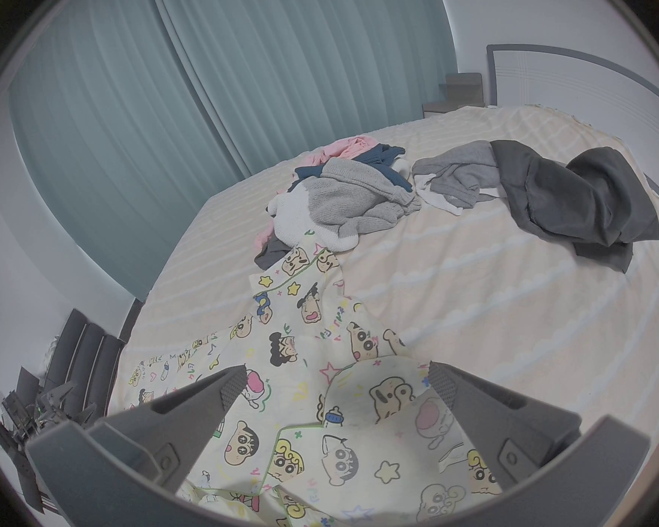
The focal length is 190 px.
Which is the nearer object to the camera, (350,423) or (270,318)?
(350,423)

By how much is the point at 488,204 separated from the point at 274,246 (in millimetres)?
405

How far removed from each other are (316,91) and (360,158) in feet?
3.208

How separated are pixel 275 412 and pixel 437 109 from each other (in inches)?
68.91

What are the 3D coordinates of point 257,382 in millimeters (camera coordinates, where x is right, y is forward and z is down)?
(-91, 210, 148)

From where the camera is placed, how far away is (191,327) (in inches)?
12.87

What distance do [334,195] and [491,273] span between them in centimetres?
26.7

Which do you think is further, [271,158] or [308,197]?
[271,158]

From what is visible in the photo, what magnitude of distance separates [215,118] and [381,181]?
1.135 meters

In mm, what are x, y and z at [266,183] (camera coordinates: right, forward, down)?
(-272, 787, -345)

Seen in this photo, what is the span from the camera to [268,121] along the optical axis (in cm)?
96.2

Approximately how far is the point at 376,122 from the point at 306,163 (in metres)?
1.010

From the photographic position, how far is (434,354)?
0.581 feet

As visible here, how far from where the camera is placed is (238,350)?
24.1 cm

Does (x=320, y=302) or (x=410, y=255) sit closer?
(x=320, y=302)

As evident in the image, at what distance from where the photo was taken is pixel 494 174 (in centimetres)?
28.5

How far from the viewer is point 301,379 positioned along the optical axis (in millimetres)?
200

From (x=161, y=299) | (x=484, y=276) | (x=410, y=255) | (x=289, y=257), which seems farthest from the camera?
(x=161, y=299)

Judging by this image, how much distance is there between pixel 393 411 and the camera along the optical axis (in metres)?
0.133

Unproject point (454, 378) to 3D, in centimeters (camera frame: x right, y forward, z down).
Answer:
(5.6, 6.8, 5.1)

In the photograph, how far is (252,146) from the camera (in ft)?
3.371

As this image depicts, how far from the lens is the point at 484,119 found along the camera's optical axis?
0.609 m

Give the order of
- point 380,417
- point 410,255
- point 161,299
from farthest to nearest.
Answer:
point 161,299, point 410,255, point 380,417
